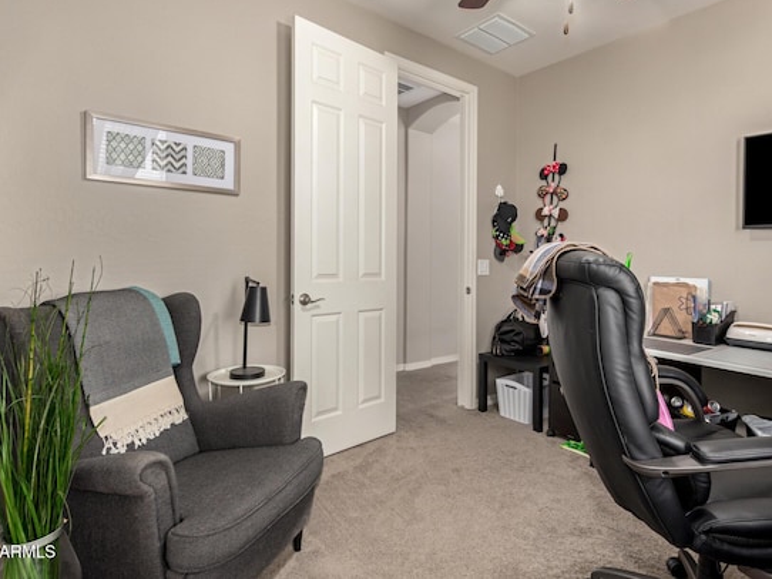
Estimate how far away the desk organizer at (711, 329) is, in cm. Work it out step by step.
Edges: (691, 332), (734, 320)
Physical span ≈ 24.5 cm
Span in pixels = √((734 − 691)² + (332 − 320)²) = 45 px
Focal length ≈ 460 px
Distance from the camera = focal length × physical span ÷ span in pixels = 460 × 24.5 ÷ 45 = 250.4 cm
